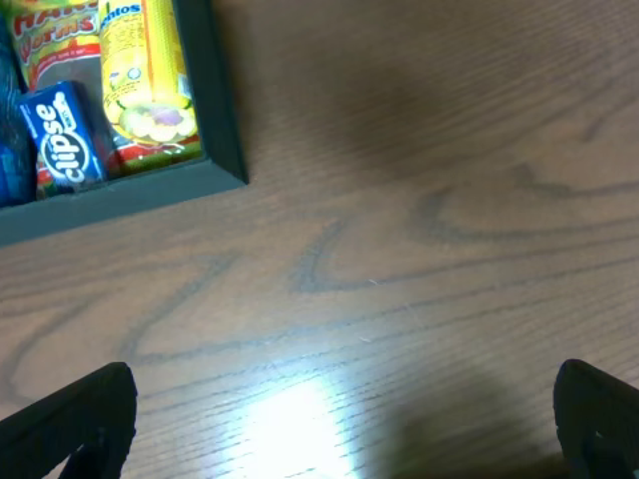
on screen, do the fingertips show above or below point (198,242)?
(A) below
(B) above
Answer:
(A) below
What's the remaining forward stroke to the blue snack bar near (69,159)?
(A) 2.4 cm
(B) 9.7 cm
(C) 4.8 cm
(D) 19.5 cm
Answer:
(D) 19.5 cm
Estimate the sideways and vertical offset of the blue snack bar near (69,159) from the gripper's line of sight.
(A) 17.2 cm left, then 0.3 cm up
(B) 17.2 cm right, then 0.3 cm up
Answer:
(A) 17.2 cm left, then 0.3 cm up
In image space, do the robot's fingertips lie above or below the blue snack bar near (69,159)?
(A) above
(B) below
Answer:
(B) below
